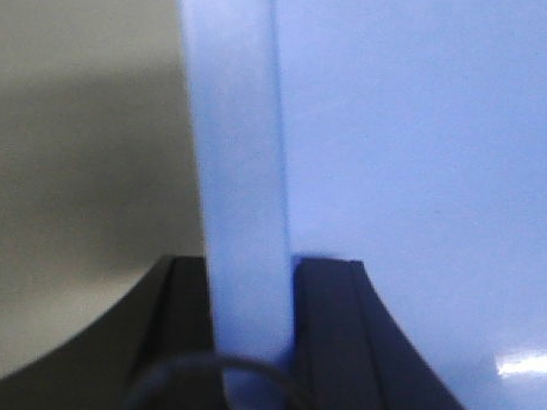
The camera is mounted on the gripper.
the spot at (338, 354) observed depth	8.2 centimetres
the spot at (357, 201) observed depth	14.1 centimetres
distance to the blue tray seen at (453, 130) minus distance to the spot at (250, 84)	6.5 centimetres
depth gap the spot at (343, 83) vs the spot at (352, 345)	4.8 centimetres
distance camera to the spot at (208, 178)	8.0 centimetres
straight-line distance the blue tray seen at (453, 130) to the spot at (250, 84)	7.9 centimetres
distance between the spot at (208, 178) and the spot at (338, 354)	3.0 centimetres
lens-to-spot at (274, 29) distance	7.3 centimetres
